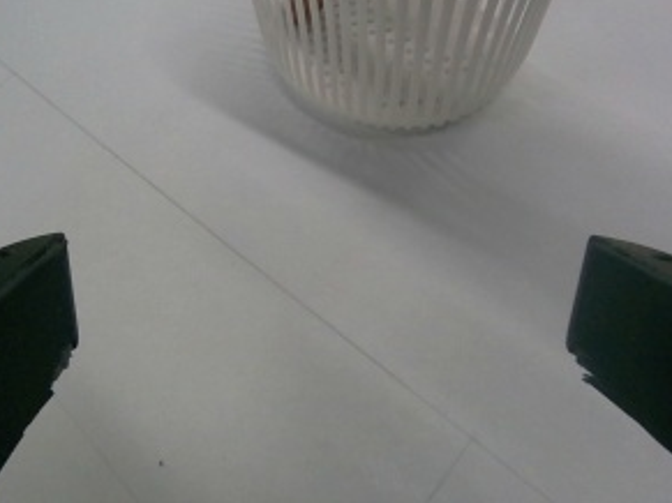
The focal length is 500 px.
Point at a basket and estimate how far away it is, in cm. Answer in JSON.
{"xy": [402, 35], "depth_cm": 17.6}
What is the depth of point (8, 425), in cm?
7.0
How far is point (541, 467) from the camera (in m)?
0.162
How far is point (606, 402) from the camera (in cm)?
16.7
